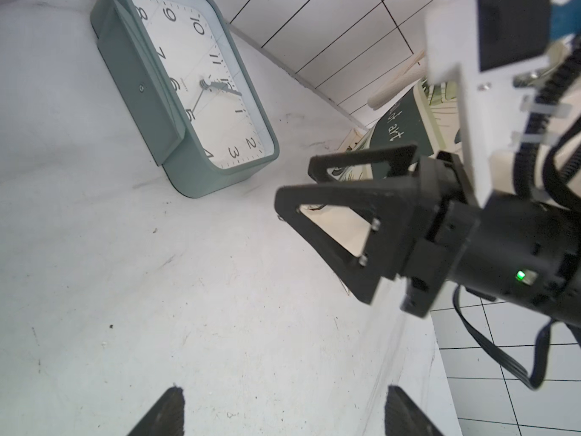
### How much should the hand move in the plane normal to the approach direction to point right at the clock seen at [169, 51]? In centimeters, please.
Left: 7.8 cm / up: 10.6 cm.

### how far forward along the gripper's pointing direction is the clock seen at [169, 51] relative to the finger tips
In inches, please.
About 7.0 in.

